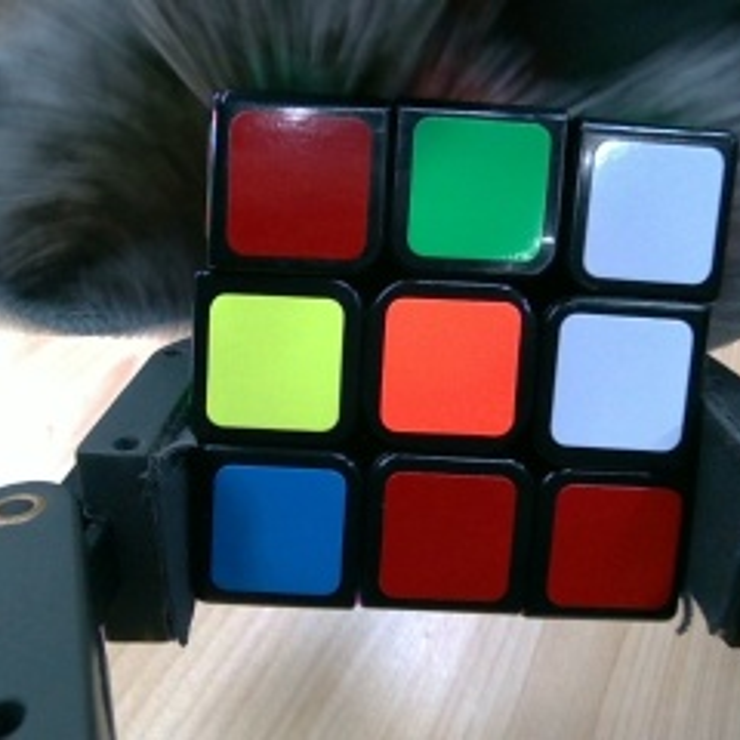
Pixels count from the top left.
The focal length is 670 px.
The physical width of the colour cube comes out to 2.4 inches.
The depth at the colour cube is 3.2 inches.
